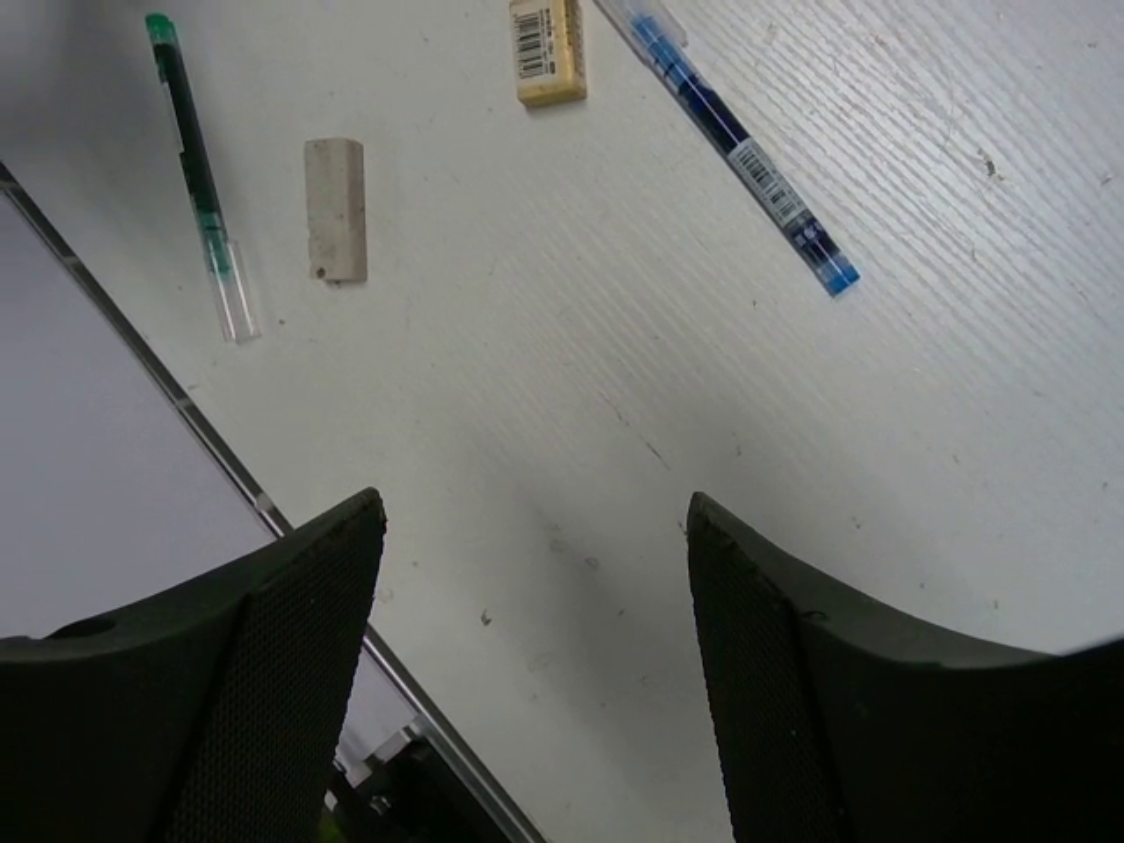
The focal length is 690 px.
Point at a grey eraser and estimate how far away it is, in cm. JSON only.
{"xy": [336, 213], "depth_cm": 27.1}
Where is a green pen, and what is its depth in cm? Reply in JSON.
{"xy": [197, 167], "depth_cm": 29.7}
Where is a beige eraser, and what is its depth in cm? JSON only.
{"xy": [547, 50], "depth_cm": 23.1}
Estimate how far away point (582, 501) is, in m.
0.268
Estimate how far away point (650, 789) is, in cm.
27.9
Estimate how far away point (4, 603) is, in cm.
40.2
